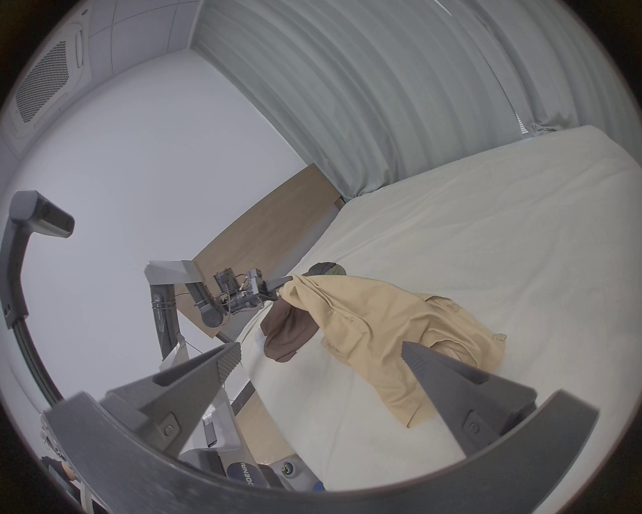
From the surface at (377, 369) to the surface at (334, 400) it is 15.8 centimeters.
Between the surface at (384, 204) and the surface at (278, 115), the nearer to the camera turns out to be the surface at (384, 204).
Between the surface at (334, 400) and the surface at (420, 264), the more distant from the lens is the surface at (420, 264).
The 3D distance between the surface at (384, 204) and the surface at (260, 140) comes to 115.1 centimeters.
